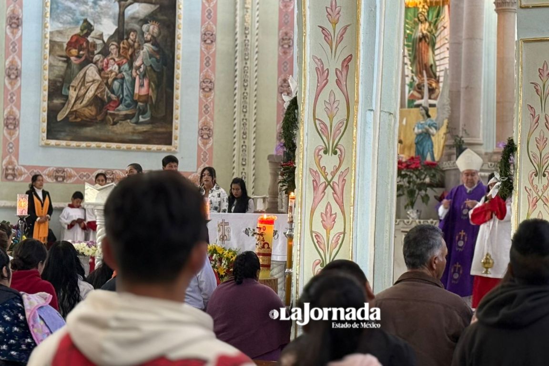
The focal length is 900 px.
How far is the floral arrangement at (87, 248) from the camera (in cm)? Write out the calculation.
Endpoints: (72, 243), (99, 250)
True span ≈ 33.4 cm
Span in the image = √((99 - 72)² + (250 - 243)²) = 28 px
Depth = focal length · true span / span in the image = 900 · 33.4 / 28 = 1073.6 cm
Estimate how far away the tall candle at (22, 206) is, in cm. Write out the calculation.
Endpoints: (22, 193), (22, 216)
True span ≈ 24.7 cm
Span in the image = 216 - 193 = 23 px
Depth = focal length · true span / span in the image = 900 · 24.7 / 23 = 966.5 cm
